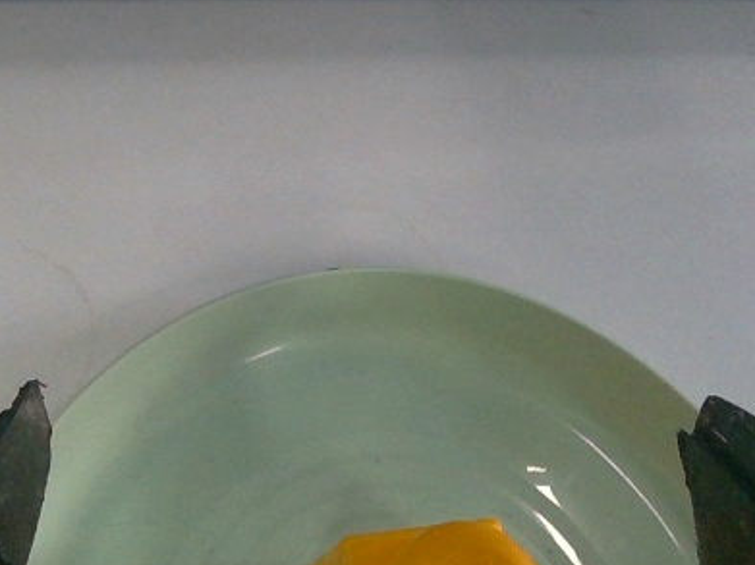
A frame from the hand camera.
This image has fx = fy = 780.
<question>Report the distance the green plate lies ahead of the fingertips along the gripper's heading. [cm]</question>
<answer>approximately 6.8 centimeters</answer>
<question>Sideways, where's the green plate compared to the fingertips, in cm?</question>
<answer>left: 0.2 centimeters</answer>
